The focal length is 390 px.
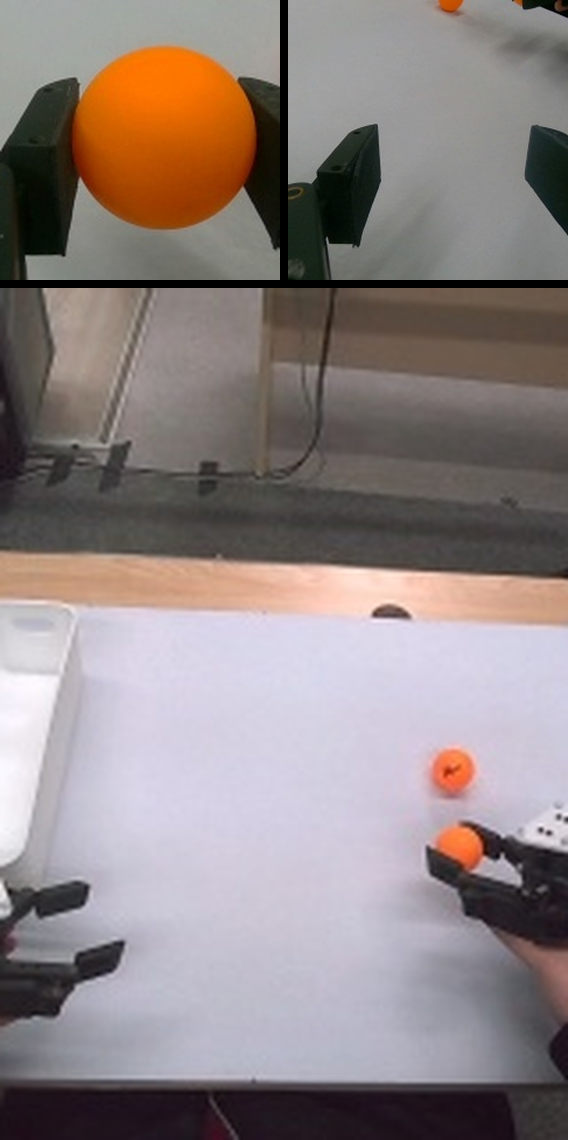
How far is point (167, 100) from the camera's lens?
7.7cm

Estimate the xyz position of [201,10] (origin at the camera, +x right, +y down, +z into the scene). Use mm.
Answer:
(35, -73, 218)

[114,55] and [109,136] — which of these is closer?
[109,136]

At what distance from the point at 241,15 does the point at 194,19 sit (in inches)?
1.00

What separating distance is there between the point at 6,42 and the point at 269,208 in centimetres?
18.7

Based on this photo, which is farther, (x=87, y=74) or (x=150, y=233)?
(x=87, y=74)

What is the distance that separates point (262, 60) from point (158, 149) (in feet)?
0.438

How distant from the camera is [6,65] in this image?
0.211 meters

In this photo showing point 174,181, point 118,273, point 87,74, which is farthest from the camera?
point 87,74

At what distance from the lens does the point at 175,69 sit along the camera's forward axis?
0.263 ft

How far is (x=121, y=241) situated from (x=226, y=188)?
0.074 meters

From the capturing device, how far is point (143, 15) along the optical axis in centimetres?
22.2

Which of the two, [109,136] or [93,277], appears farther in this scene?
[93,277]

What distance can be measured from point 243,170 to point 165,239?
6.8cm

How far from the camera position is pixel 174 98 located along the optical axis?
77 mm

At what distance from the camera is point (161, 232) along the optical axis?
14.6cm

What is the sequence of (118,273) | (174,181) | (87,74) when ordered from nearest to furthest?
(174,181) → (118,273) → (87,74)

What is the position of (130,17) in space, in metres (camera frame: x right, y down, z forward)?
(-0.005, -0.071, 0.222)

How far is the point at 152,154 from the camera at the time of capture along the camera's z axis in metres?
0.076

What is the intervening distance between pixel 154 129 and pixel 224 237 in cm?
8.1

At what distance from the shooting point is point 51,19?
0.231 meters

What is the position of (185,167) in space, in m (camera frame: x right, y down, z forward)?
(0.009, 0.005, 0.076)

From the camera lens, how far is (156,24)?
216 millimetres
